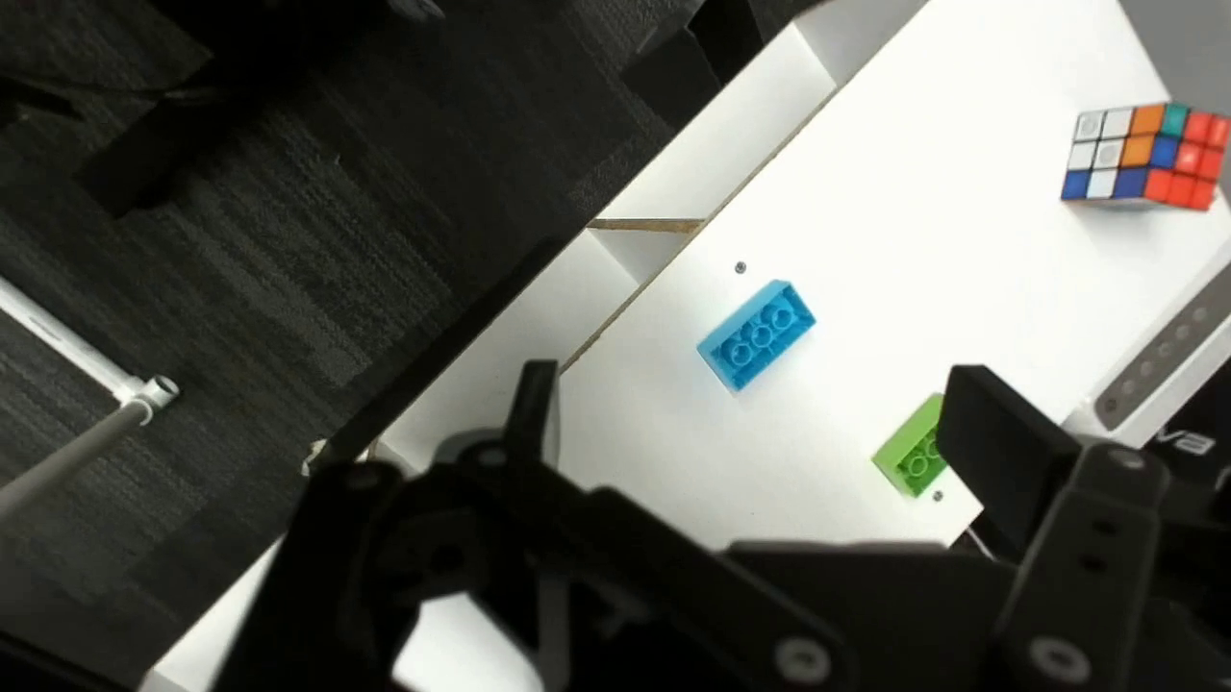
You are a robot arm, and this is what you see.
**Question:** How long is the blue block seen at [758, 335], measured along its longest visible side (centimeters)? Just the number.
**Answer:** 6.9

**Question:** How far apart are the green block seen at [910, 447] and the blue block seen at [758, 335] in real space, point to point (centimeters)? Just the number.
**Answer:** 13.5

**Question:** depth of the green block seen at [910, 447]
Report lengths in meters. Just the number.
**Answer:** 0.461

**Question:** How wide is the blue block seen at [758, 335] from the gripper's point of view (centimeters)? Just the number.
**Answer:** 3.8

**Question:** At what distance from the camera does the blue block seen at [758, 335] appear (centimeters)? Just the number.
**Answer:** 42.1

